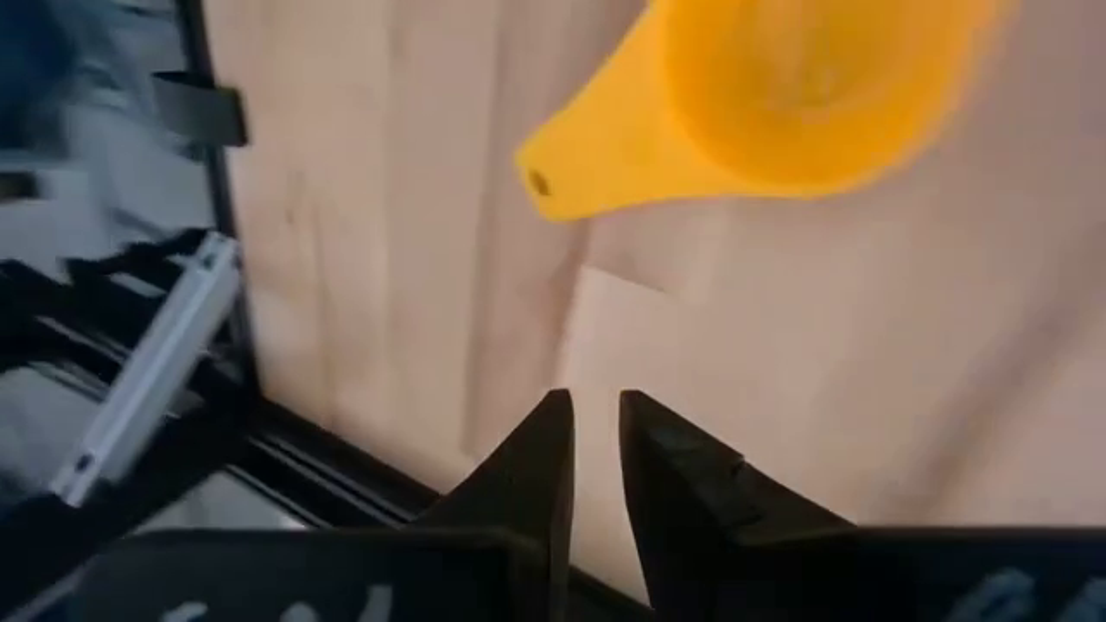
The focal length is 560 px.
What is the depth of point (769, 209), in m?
0.172
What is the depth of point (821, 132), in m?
0.142
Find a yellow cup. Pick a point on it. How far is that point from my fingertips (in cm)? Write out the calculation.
Where the fingertips would meet: pixel (601, 409), depth ~ 10.9 cm
Yellow cup: pixel (778, 104), depth ~ 14.4 cm
Ahead = object depth - fingertip depth = 14.4 - 10.9 = 3.5 cm
Right of the fingertips ~ 5.0 cm
Down from the fingertips ~ -7.3 cm
Straight-line distance = sqrt(ahead**2 + right**2 + down**2) = sqrt(3.5**2 + 5.0**2 + (-7.3)**2) = 9.5 cm
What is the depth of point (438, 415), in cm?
28.5
